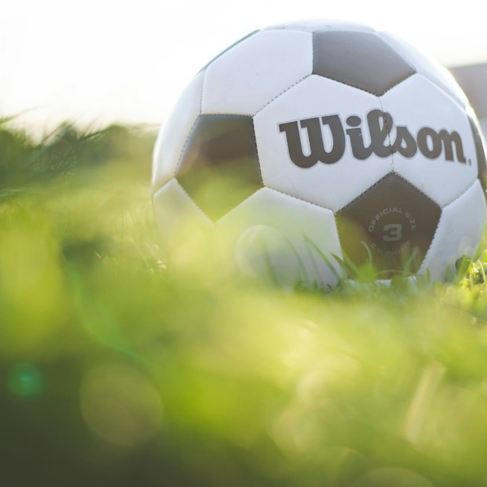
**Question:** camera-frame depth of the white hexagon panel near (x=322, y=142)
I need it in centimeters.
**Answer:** 45 centimeters.

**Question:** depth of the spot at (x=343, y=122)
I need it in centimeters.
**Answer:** 45 centimeters.

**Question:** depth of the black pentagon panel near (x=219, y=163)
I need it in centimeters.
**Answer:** 46 centimeters.

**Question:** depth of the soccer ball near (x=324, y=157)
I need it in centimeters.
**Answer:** 45 centimeters.

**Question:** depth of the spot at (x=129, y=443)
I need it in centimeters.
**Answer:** 24 centimeters.

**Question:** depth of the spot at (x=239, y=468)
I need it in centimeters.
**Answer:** 23 centimeters.

